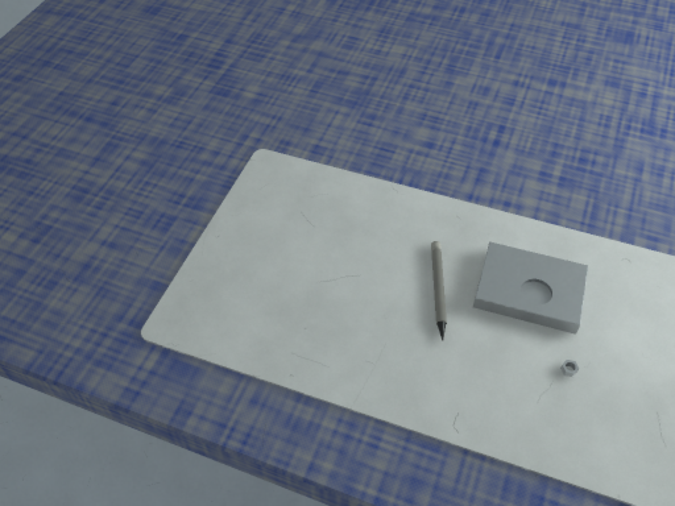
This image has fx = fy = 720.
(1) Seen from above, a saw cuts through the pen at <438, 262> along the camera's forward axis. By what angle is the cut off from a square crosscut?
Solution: 88°.
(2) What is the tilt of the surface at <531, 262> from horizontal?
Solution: 0°.
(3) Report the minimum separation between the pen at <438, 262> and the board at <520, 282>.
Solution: 2.0 cm.
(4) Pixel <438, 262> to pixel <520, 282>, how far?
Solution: 5.9 cm.
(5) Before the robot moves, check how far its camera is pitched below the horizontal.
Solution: 51°.
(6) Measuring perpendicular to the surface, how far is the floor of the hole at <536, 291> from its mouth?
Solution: 0.3 cm.
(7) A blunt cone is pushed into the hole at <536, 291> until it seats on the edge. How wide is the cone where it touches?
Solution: 2.2 cm.
